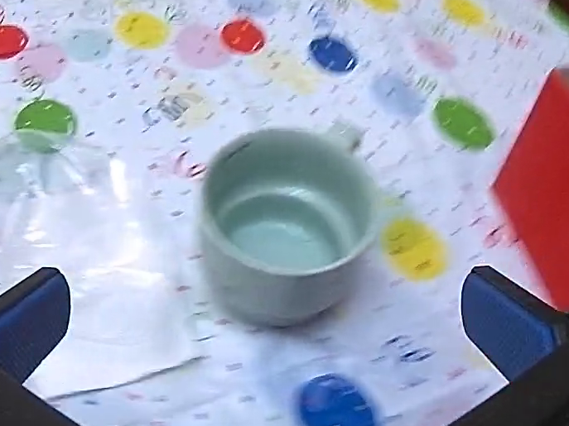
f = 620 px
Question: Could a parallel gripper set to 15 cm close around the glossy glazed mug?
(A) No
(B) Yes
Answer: B

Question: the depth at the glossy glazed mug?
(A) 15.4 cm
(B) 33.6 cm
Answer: B

